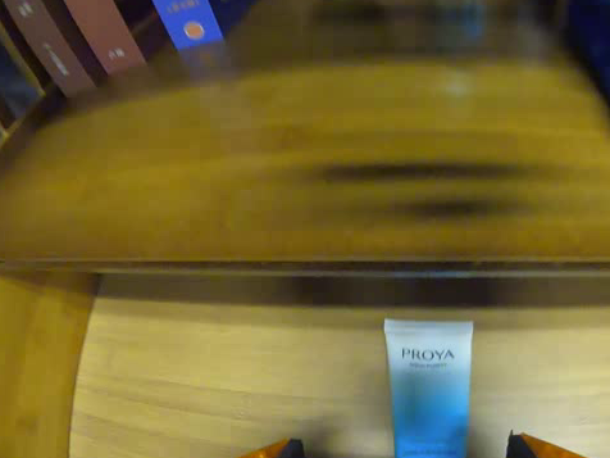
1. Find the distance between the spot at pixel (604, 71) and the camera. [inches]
The spot at pixel (604, 71) sits about 6.1 inches away.
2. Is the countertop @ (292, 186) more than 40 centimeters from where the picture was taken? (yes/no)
No
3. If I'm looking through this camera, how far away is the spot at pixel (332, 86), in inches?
8.2 inches from the camera.
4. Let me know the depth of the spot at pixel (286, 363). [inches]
Around 9.3 inches.
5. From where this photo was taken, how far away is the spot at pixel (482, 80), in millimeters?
Looks like 185 millimeters.
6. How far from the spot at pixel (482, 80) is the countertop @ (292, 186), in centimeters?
It comes to 11.4 centimeters.
